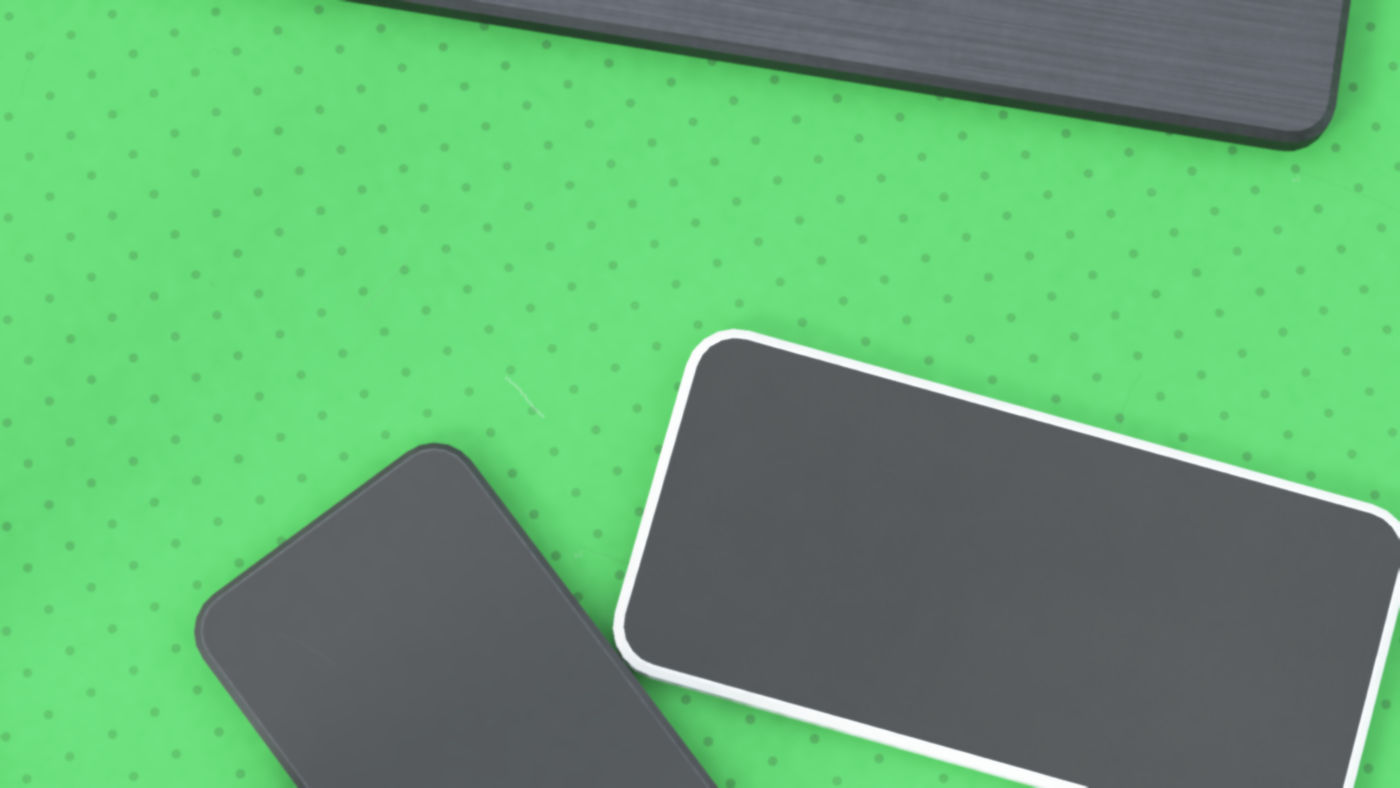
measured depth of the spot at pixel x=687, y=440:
0.905 m
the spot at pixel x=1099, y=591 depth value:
0.900 m
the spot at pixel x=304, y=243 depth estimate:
0.921 m
